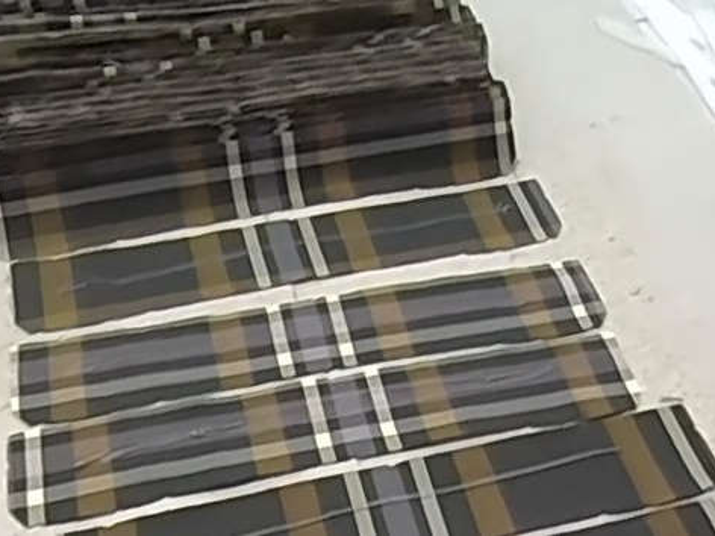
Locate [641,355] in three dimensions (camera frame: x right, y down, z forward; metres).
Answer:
(0.127, 0.039, 0.406)

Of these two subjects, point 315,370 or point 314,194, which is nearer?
point 315,370

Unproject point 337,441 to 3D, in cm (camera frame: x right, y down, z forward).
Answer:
(-0.8, 7.0, 36.4)

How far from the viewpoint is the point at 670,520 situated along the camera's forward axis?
0.35m

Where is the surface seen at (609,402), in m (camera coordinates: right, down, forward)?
(0.108, 0.058, 0.388)

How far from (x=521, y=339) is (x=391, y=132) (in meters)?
0.13

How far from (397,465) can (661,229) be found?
0.19 metres

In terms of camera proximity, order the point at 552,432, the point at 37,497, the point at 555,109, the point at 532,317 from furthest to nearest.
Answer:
the point at 555,109 → the point at 532,317 → the point at 552,432 → the point at 37,497

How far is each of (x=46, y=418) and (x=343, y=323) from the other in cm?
13.1

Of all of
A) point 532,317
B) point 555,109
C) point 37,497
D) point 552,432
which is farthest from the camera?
point 555,109

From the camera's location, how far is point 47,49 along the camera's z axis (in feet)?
1.47

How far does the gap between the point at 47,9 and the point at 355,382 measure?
26.1 cm

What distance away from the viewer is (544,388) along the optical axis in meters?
0.39

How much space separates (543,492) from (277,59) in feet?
0.81

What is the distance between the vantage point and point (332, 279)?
417mm

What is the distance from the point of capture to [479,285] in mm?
421

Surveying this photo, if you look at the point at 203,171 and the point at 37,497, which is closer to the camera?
the point at 37,497

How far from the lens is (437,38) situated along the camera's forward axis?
483mm

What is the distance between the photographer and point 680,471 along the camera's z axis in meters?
0.37

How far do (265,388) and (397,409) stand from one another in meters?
0.06

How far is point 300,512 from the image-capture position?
34.3 centimetres

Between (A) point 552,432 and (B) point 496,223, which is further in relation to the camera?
(B) point 496,223

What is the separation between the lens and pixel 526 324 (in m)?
0.41
